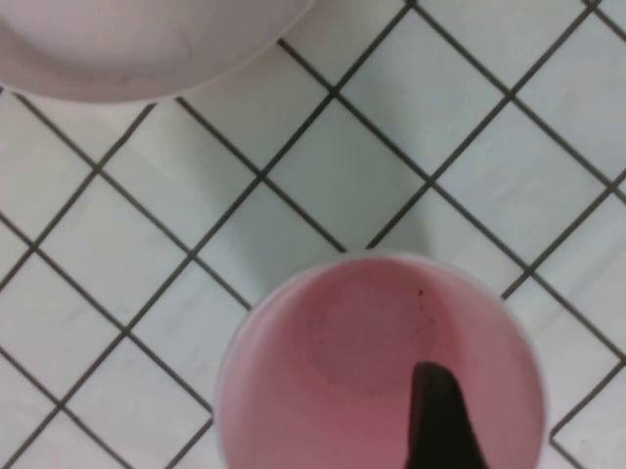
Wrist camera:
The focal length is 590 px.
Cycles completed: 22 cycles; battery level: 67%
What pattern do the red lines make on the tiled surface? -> The lines are dark, not red; they form a grid.
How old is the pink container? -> The photo can't show its age.
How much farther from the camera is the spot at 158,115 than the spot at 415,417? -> Approximately 16.5 cm
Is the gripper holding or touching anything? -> It's not clear; a dark, blurry part overlaps the pink container, but contact can't be confirmed.
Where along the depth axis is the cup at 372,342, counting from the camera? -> Approximately 24.6 cm
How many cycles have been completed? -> 22 cycles.
